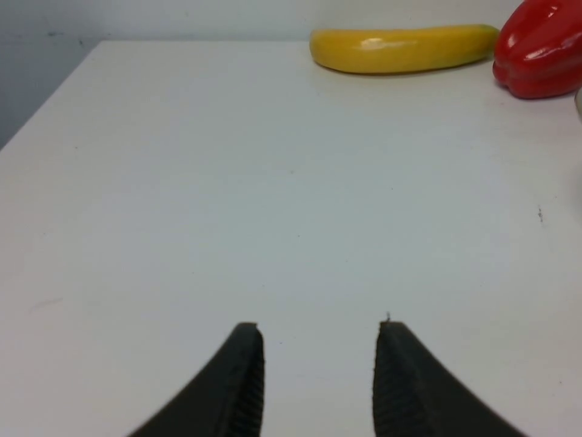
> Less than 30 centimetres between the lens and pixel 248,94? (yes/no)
No.
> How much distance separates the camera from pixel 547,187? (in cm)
35.9 centimetres.
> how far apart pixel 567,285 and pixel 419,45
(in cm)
24.9 centimetres.
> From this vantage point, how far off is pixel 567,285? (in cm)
29.5 centimetres.
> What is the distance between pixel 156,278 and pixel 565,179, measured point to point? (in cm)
27.2 centimetres.
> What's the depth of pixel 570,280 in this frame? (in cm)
29.8 centimetres.
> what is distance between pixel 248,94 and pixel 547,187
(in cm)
24.6 centimetres.
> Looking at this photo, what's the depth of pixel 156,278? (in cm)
31.0 centimetres.
